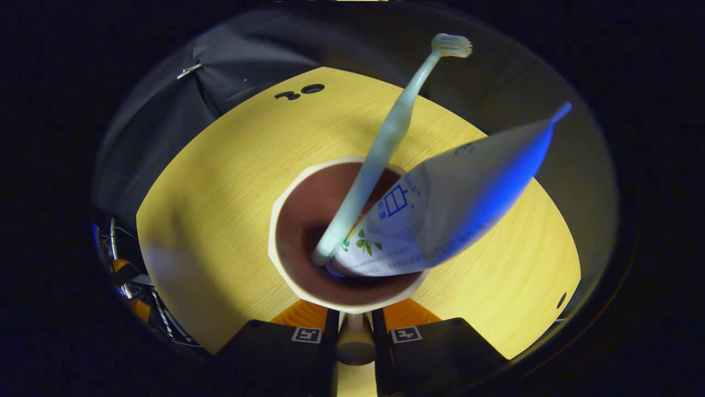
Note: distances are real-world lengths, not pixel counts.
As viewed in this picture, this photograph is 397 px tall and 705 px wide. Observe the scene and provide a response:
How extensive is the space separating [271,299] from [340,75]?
20.92 inches

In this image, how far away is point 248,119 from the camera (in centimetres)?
29.1

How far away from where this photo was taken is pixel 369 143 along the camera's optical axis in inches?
9.45

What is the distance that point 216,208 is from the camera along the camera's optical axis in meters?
0.209

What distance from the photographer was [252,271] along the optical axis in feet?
0.569

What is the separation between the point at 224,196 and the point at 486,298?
399 millimetres

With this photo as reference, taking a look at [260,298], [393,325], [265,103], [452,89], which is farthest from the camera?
[265,103]

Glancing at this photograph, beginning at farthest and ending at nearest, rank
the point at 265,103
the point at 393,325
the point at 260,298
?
1. the point at 265,103
2. the point at 260,298
3. the point at 393,325

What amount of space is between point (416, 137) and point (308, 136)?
166 mm

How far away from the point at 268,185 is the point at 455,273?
266mm

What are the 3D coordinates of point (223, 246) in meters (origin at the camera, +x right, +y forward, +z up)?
(-0.176, 0.186, -0.067)

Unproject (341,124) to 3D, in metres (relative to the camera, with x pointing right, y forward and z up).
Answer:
(-0.019, 0.258, 0.142)

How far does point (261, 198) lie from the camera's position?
8.33 inches

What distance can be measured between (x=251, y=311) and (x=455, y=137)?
41.6 cm

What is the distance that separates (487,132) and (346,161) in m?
0.327

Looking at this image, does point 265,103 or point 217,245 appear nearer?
point 217,245

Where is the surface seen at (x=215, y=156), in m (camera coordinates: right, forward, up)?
(-0.268, 0.254, 0.102)

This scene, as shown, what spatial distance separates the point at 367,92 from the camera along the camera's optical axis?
298mm

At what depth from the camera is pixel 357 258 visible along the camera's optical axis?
77mm

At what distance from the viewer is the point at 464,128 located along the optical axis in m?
0.251

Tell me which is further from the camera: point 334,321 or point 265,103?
point 265,103

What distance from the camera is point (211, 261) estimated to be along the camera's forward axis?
177mm
